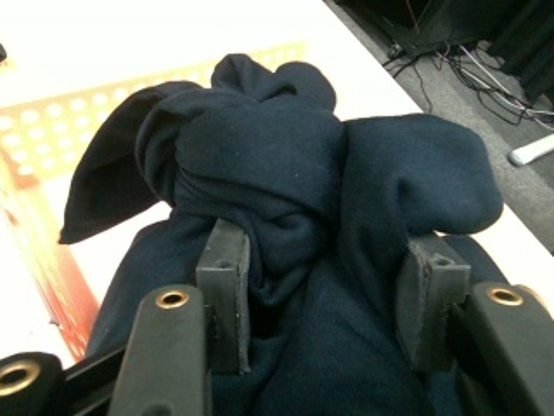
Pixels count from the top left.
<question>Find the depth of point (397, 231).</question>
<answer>It's about 8.5 centimetres away.</answer>
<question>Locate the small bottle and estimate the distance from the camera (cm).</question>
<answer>No small bottle in view, so I can't say.</answer>
